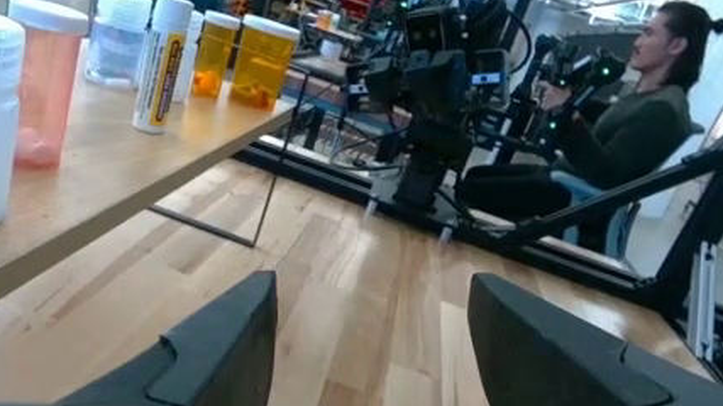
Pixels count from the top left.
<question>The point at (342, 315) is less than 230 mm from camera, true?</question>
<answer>No</answer>
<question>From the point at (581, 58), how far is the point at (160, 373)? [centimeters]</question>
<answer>69.4 cm</answer>
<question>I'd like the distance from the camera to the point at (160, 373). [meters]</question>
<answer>0.064 m</answer>
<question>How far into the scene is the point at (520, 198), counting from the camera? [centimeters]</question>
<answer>75.6 cm</answer>
